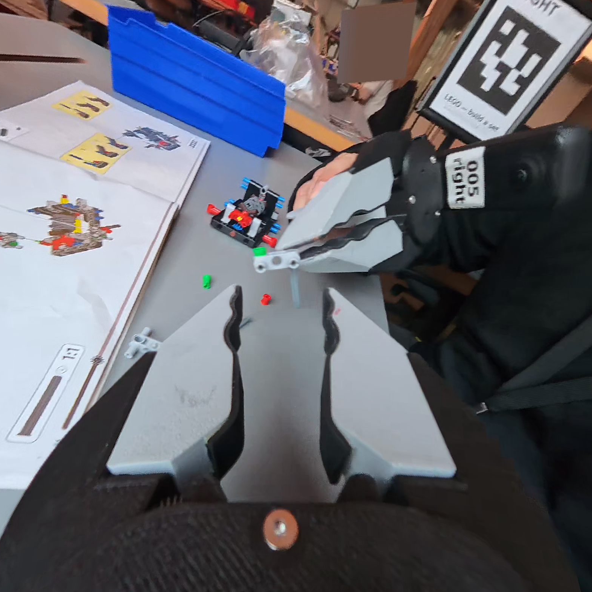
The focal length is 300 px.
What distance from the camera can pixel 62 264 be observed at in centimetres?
20.3

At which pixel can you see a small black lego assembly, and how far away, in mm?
(245, 212), 332 mm

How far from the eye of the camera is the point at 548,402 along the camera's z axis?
0.833 ft

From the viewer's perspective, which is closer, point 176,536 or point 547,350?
point 176,536

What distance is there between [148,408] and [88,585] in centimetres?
3.5

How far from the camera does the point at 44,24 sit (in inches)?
24.26

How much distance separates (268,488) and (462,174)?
247 millimetres

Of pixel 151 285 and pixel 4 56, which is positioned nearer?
pixel 151 285

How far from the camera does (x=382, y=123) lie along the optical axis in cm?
286.7

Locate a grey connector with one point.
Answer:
(141, 344)

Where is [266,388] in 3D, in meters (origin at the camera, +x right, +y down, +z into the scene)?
(-0.021, 0.066, 0.208)

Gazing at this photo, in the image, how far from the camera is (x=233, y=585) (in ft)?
0.132

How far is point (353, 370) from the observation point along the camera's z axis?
0.283ft

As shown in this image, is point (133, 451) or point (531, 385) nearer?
point (133, 451)

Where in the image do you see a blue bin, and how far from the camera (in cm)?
[196,78], 50.3 cm

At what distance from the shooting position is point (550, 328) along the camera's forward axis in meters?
0.279

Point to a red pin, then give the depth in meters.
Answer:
(265, 299), 0.271 meters

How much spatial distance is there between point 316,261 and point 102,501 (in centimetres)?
13.9

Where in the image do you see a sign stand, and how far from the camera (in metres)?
(509,54), 0.756 metres

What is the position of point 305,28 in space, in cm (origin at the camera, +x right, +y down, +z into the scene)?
(1.8, -62.4, 76.9)

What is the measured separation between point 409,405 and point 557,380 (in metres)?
0.272

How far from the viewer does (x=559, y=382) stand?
0.261 m

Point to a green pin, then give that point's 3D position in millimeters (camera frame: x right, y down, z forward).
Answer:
(207,281), at (-77, -11, 258)
